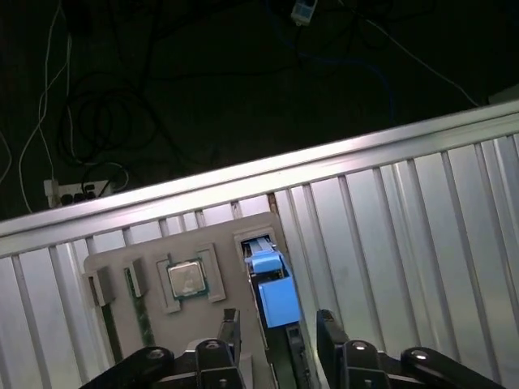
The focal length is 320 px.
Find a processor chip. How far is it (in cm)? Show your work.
Pixel: (186, 275)
Edge pixels: (183, 262), (191, 296)
Size in the image = √((191 − 183)² + (296 − 262)²) = 35 px
Actual size ≈ 3.5 cm
Depth = focal length × actual size / size in the image = 320 × 3.5 / 35 = 32.0 cm
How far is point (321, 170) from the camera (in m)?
0.35
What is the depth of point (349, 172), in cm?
35.0
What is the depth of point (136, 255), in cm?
33.1
